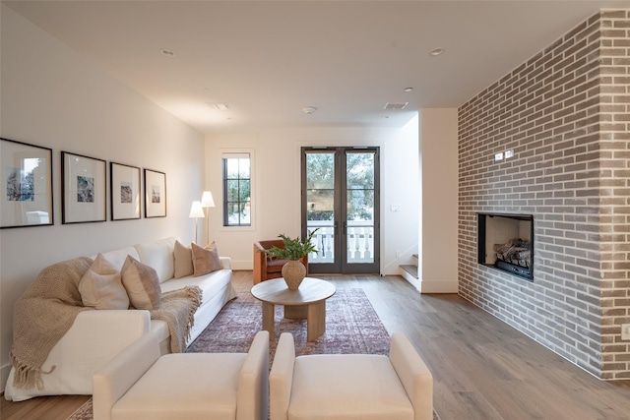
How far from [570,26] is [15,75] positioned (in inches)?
167

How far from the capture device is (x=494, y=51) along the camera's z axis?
2.71m

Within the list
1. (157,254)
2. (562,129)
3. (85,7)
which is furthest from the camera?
(157,254)

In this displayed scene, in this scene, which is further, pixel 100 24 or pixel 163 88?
pixel 163 88

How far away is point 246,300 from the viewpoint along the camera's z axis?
3.99m

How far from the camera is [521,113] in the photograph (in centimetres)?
296

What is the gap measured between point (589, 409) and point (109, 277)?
3.41m

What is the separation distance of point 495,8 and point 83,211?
379 cm

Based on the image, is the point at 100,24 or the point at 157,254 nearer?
the point at 100,24

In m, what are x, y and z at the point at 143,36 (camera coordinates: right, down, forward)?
(-1.40, -1.41, 2.39)

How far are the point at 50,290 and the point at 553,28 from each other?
430 cm

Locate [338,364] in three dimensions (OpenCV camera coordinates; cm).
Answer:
(13, 86, 164)

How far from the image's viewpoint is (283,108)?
4.24 m

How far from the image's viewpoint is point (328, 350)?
2615 millimetres

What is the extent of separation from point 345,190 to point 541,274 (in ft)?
10.6

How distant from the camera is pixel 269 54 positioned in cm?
269

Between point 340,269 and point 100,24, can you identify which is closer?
point 100,24

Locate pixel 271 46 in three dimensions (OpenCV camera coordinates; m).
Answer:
(-0.38, -1.42, 2.55)

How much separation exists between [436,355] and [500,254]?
69.2 inches

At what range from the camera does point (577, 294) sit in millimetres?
2346

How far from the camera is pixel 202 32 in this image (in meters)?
2.34

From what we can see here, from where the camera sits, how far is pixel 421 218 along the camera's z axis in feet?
14.3

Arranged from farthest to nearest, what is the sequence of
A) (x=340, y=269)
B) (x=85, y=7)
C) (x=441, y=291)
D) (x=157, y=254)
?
(x=340, y=269)
(x=441, y=291)
(x=157, y=254)
(x=85, y=7)
